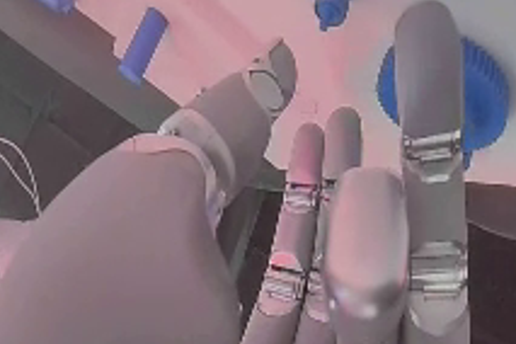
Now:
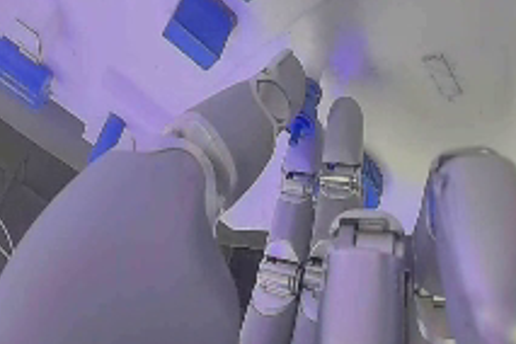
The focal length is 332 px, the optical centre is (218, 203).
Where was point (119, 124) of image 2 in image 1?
[160, 23]
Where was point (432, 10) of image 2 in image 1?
out of view
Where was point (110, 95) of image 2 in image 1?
out of view
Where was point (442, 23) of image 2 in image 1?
out of view
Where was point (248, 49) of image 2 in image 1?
out of view
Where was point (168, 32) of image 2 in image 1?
out of view
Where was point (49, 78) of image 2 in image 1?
out of view
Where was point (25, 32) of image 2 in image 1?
out of view
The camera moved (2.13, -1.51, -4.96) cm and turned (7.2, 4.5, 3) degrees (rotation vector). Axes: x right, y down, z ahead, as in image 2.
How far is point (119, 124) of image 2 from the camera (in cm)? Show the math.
Match in image 1: (160, 23)
Lens distortion: too large to triangulate
Depth ≈ 25.5 cm
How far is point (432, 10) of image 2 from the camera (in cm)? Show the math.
Match in image 1: out of view, so can't triangulate
Depth ≈ 8.4 cm
